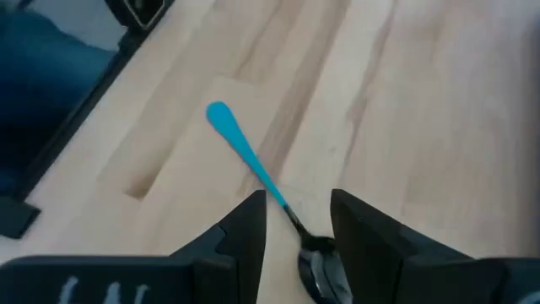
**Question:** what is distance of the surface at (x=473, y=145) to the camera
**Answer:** About 21.9 cm.

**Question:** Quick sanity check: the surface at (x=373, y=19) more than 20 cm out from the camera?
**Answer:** Yes

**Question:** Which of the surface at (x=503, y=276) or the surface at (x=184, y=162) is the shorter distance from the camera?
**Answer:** The surface at (x=503, y=276) is the nearer one.

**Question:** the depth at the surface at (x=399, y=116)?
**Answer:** It's 23.5 cm away.

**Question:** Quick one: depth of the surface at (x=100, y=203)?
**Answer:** That's 22.2 cm.

